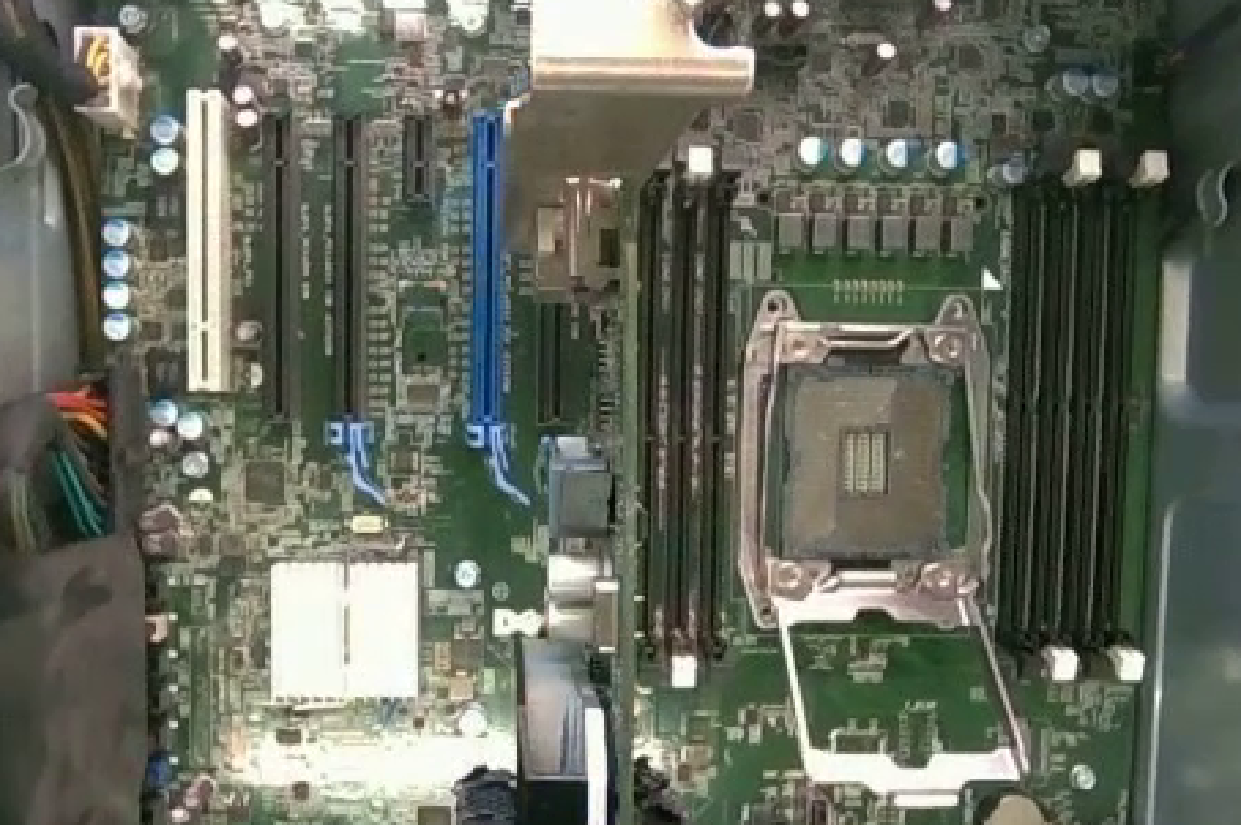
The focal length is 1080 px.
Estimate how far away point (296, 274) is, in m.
0.318
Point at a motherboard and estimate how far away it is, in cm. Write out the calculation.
Position in the image: (859, 364)
Edges: (149, 424), (1147, 419)
Size in the image = √((1147 − 149)² + (424 − 419)²) = 998 px
True size ≈ 30.4 cm
Distance from the camera = focal length × true size ÷ size in the image = 1080 × 30.4 ÷ 998 = 32.9 cm
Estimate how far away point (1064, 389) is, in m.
0.328
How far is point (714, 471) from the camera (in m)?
0.327
